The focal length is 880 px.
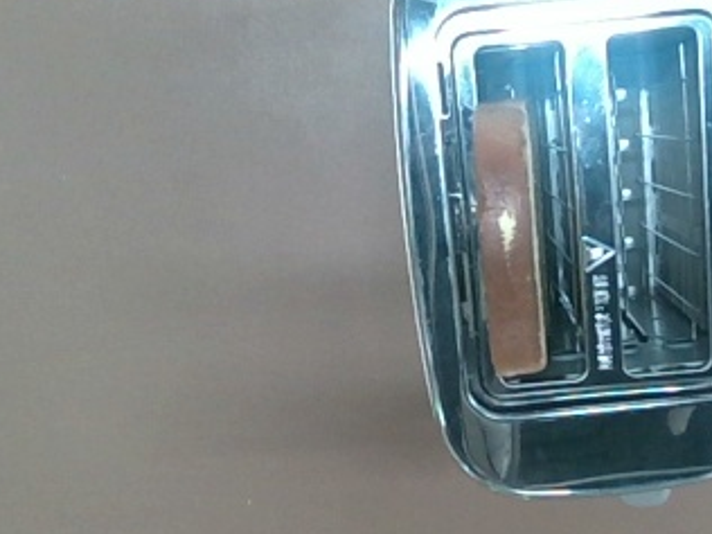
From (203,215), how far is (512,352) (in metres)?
0.287

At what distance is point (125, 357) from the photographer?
577mm

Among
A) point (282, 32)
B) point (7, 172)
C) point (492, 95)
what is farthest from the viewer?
point (7, 172)

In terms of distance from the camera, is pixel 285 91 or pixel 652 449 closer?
pixel 652 449

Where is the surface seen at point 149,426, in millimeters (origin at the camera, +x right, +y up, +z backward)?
(-134, -105, -582)

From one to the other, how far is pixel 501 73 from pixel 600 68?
0.039 metres

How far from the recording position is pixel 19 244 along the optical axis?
1.879 feet

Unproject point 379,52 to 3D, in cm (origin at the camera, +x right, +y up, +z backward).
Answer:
(1.5, 12.8, -52.6)

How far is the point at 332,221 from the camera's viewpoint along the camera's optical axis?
54.6 centimetres

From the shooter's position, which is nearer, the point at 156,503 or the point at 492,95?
the point at 492,95

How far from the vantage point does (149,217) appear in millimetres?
559

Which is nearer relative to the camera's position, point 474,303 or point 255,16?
point 474,303

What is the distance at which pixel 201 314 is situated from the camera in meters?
0.566

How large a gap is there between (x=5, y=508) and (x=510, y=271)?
0.445 m

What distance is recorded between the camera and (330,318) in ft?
1.825

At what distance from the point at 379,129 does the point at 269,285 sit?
0.392ft

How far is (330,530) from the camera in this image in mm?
580

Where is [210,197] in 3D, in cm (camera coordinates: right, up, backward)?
(-8.9, 4.3, -55.3)

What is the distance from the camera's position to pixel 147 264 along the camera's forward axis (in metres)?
0.565

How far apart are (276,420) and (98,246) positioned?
6.19 inches

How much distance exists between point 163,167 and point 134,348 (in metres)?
0.118

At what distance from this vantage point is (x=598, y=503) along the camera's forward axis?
0.555m

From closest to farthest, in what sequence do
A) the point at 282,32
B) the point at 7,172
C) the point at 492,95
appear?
the point at 492,95 < the point at 282,32 < the point at 7,172
